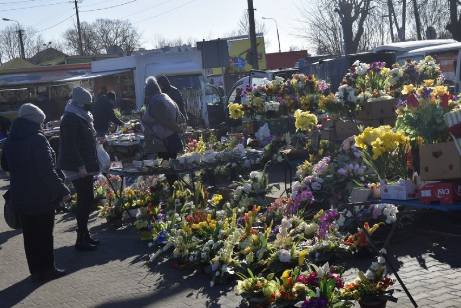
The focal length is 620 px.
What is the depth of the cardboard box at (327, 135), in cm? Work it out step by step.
Edge pixels: (320, 135), (335, 135)
True size ≈ 23.1 cm
Apparent size = 335 - 320 = 15 px
Depth = focal length * true size / apparent size = 620 * 23.1 / 15 = 954.8 cm
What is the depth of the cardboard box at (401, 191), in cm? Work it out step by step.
Edge pixels: (380, 189), (418, 189)
True size ≈ 28.3 cm
Apparent size = 418 - 380 = 38 px
Depth = focal length * true size / apparent size = 620 * 28.3 / 38 = 461.7 cm
